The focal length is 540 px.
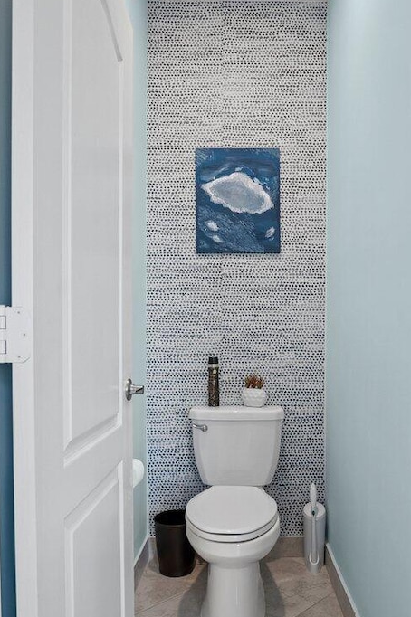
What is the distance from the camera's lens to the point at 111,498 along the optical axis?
141 centimetres

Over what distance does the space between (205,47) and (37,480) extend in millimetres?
2374

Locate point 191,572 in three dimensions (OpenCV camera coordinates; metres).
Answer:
(-0.07, 1.20, 2.38)

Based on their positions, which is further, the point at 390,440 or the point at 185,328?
the point at 185,328

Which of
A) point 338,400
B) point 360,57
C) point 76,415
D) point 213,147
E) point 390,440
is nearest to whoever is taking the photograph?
point 76,415

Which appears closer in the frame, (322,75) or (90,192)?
(90,192)

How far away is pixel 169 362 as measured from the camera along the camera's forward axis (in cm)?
264

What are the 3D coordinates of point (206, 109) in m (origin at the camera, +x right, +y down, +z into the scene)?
(0.01, -0.95, 2.70)

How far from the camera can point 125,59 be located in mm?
1648

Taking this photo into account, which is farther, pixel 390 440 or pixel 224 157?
pixel 224 157

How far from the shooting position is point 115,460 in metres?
1.44

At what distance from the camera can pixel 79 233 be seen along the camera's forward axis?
120 cm

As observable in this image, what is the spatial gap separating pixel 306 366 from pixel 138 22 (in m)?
1.73

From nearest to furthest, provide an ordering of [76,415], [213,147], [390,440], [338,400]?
[76,415]
[390,440]
[338,400]
[213,147]

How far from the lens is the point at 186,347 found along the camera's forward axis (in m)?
2.65

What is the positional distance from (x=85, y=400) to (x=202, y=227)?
62.4 inches

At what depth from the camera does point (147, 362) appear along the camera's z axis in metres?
2.64

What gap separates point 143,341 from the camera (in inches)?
102

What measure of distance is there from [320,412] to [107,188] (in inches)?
64.5

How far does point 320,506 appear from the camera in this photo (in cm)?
244

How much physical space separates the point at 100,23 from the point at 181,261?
4.46ft

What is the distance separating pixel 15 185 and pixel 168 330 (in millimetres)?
1740

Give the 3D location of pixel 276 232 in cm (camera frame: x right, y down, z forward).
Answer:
(35, -36, 265)
